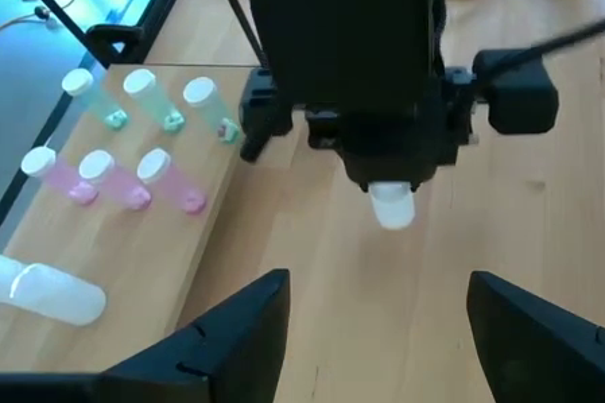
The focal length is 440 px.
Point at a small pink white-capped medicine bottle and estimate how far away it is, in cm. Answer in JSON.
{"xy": [116, 182], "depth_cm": 35.5}
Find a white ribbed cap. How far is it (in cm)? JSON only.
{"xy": [38, 161], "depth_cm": 35.5}
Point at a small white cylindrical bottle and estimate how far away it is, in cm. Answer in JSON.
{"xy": [392, 196], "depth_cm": 33.0}
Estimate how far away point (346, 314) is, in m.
0.358
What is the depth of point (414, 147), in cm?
20.5
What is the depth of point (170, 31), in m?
0.572
